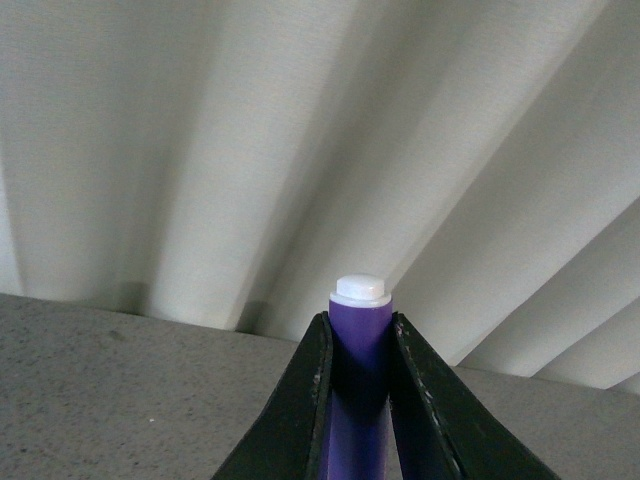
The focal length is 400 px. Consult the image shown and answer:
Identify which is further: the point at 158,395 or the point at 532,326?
the point at 532,326

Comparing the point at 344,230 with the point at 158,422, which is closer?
the point at 158,422

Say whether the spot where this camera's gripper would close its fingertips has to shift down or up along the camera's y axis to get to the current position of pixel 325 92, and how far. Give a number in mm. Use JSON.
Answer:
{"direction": "up", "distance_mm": 119}

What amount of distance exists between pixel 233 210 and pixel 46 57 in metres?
0.147

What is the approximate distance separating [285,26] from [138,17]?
0.089 m

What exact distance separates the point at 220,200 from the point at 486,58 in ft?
0.695

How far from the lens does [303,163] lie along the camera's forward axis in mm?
295

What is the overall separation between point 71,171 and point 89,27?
10.3cm

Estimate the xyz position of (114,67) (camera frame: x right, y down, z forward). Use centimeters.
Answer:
(-12.9, -11.2, 24.9)

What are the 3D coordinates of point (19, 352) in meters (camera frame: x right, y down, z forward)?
(-0.238, 0.085, 0.314)

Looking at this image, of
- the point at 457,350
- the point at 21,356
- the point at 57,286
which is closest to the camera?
the point at 21,356

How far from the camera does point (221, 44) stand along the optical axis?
0.245m

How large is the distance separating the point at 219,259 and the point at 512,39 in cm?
27.0

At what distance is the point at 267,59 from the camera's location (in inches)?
9.44

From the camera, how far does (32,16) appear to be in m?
0.212

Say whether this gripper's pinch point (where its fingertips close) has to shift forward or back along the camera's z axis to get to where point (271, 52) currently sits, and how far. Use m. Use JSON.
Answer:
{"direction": "forward", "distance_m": 0.135}

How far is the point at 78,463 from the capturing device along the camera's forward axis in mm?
274

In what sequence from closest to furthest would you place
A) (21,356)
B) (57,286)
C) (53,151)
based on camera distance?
(53,151), (21,356), (57,286)

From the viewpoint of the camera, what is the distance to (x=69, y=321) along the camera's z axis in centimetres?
35.0

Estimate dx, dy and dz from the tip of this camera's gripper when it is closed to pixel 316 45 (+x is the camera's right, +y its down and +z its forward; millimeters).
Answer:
(-11, -138, 130)

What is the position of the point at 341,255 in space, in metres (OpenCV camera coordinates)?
(0.021, 0.009, 0.385)

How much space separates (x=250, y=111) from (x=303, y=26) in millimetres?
63

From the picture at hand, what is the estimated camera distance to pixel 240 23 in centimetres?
23.4

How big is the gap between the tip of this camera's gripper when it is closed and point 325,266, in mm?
300

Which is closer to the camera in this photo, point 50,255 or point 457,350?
point 50,255

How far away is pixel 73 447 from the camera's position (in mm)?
280

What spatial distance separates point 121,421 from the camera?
0.306m
